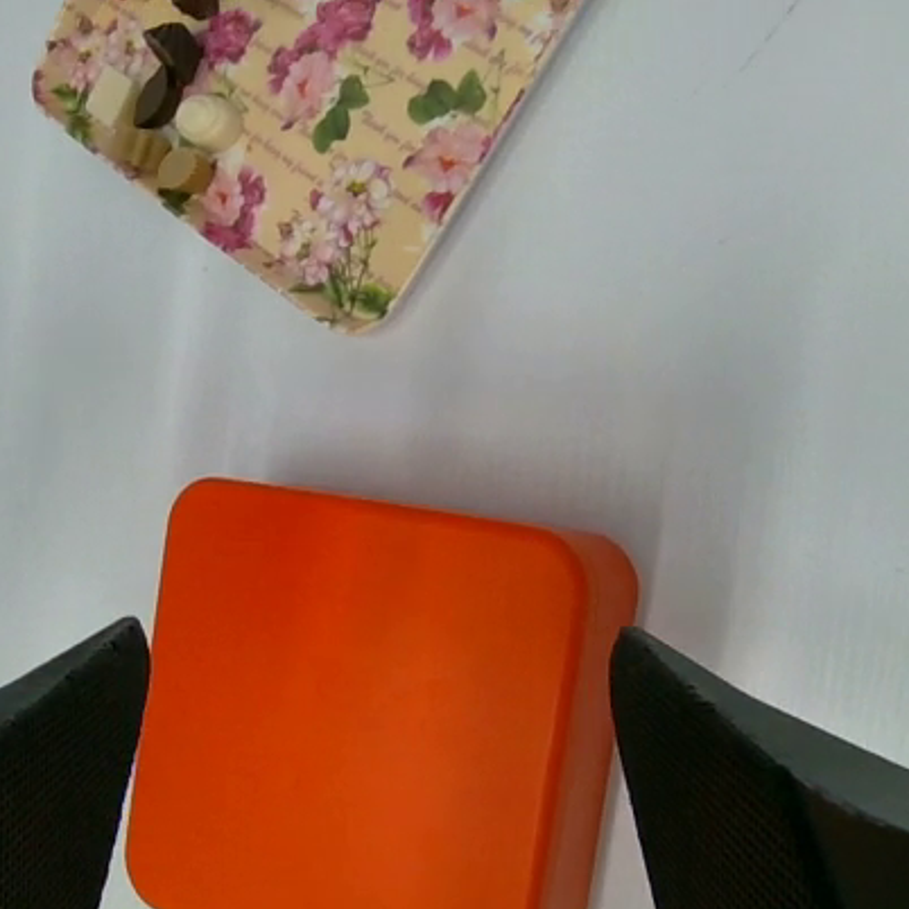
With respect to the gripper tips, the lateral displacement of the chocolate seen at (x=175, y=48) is 107 millimeters left.
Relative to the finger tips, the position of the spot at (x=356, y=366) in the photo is higher.
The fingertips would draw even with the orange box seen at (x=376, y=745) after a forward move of 62 millimeters.
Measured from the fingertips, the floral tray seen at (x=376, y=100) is 326 millimeters away.
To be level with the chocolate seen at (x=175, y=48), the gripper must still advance 383 millimeters.
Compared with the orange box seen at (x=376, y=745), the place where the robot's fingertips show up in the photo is higher.
